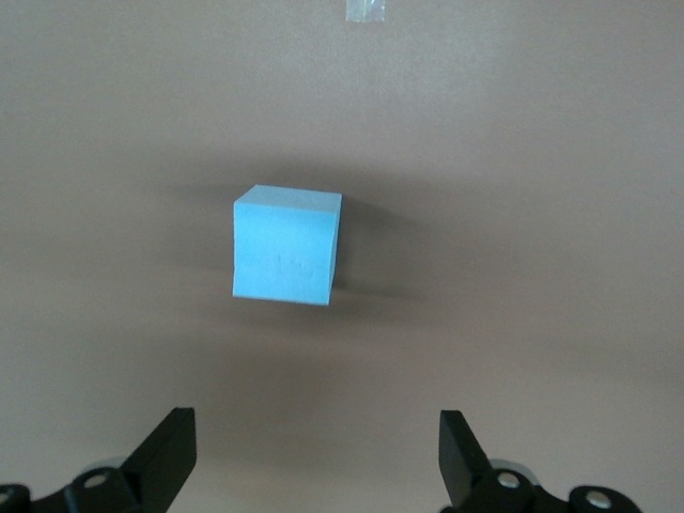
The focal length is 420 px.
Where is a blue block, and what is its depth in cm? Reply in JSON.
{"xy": [286, 249], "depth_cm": 21.1}
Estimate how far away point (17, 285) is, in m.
0.310
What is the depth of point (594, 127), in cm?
26.2
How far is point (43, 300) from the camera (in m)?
0.314
